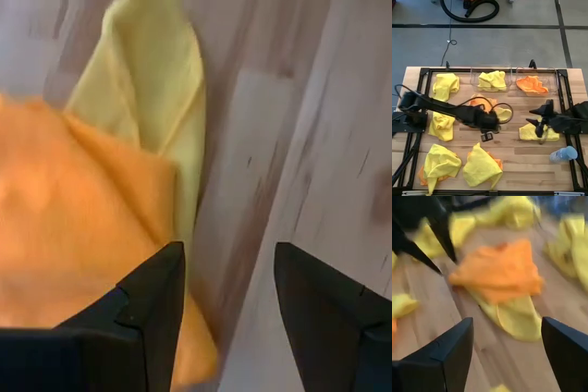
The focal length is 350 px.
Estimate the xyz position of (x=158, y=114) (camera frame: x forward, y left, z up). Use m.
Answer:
(0.234, 0.025, 0.054)

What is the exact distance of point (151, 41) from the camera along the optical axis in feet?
0.764

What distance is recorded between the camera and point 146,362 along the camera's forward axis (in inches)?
2.32

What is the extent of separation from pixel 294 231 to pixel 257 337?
7.2cm

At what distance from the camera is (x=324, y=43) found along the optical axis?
0.223 metres

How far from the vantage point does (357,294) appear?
2.80 inches

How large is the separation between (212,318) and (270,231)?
68 millimetres

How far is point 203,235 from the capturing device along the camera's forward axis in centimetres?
23.2

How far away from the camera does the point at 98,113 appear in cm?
23.7

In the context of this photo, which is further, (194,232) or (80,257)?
(194,232)

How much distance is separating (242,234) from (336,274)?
14.6 cm

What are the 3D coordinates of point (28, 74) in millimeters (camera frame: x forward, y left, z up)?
(258, 122, 88)

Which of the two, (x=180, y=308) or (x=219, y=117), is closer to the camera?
(x=180, y=308)

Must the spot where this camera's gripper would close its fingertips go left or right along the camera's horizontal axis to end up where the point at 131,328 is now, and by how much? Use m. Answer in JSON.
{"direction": "left", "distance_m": 0.023}

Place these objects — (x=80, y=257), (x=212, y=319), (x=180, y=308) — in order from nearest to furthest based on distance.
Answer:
(x=180, y=308) < (x=80, y=257) < (x=212, y=319)

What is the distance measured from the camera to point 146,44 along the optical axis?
23.3cm

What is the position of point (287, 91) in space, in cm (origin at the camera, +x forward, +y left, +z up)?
(22.5, -5.9, 6.7)

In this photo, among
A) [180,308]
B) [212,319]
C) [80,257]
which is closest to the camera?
[180,308]

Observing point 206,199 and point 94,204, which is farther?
point 206,199

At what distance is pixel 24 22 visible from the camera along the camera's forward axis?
0.852 feet

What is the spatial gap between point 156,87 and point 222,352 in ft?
0.586

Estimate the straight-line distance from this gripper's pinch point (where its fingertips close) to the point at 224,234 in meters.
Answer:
0.120

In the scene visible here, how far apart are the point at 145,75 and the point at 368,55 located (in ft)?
0.467

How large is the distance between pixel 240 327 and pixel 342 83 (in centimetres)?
16.8

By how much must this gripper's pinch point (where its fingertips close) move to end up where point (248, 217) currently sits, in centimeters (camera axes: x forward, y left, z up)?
(11.8, -2.2, 0.7)

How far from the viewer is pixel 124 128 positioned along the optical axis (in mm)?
233

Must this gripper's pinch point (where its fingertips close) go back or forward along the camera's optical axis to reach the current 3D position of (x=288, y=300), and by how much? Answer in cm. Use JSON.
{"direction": "back", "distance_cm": 1.8}
